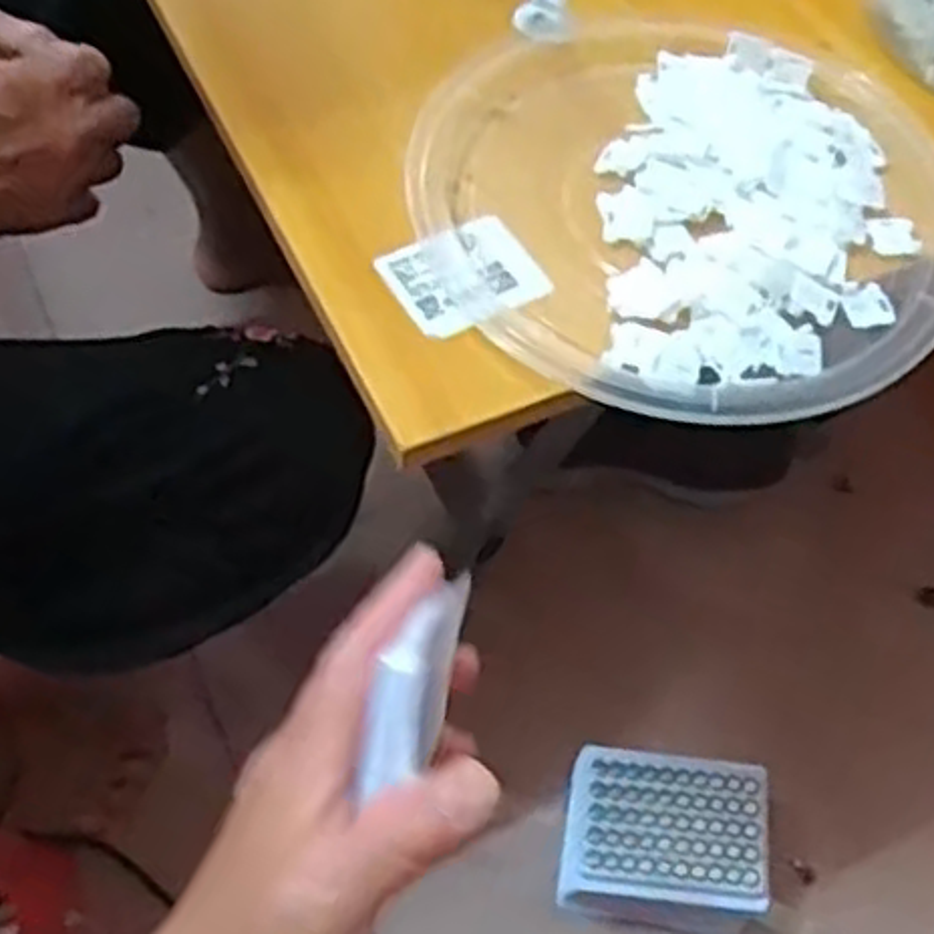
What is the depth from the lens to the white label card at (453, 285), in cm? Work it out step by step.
Edge pixels: (399, 305), (527, 250)
Physical span across the view ≈ 5.7 cm
Span in the image = √((527 − 399)² + (305 − 250)²) = 139 px
Focal length ≈ 1210 px
Depth = focal length × physical span / span in the image = 1210 × 5.7 / 139 = 49.6 cm
